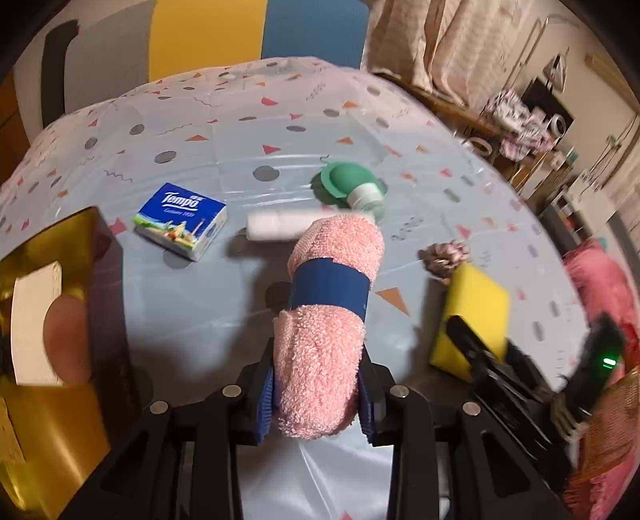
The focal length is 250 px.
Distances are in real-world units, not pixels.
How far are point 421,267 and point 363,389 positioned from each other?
0.20m

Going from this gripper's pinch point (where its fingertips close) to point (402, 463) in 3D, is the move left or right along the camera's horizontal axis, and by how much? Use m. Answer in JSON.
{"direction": "right", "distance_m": 0.021}

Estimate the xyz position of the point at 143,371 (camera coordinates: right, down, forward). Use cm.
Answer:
(-12.3, 6.6, 13.6)

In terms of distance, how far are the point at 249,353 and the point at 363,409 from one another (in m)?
0.11

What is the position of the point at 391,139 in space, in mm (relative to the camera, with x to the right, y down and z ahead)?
(139, -250, 374)

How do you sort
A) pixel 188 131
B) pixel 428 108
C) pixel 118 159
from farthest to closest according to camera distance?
pixel 428 108, pixel 188 131, pixel 118 159

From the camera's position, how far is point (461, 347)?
0.15 m

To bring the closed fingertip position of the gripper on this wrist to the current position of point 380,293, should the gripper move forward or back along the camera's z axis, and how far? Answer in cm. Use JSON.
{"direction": "forward", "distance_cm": 8.4}

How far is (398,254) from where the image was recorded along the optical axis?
0.800 feet

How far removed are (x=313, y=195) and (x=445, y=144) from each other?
0.39m

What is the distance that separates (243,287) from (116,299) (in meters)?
0.11

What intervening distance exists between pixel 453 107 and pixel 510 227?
71.8 centimetres

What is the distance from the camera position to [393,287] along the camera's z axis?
222mm

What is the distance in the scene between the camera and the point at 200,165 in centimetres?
25.1

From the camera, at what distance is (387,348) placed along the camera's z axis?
0.19 meters

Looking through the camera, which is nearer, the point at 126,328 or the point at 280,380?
the point at 280,380

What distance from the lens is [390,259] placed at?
0.24 m

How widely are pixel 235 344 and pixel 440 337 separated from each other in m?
0.16

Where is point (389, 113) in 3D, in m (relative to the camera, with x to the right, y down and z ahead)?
(0.154, -0.342, 0.406)

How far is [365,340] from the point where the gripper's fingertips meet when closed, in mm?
72

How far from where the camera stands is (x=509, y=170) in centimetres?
136.9

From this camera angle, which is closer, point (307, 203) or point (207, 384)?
point (207, 384)

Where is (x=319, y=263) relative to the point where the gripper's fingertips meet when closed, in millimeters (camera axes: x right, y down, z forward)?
(2, -42, -15)

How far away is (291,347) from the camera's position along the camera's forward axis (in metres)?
0.09

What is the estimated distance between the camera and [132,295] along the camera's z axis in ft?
0.53

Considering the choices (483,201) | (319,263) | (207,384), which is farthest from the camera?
(483,201)

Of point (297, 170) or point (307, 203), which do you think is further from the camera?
point (297, 170)
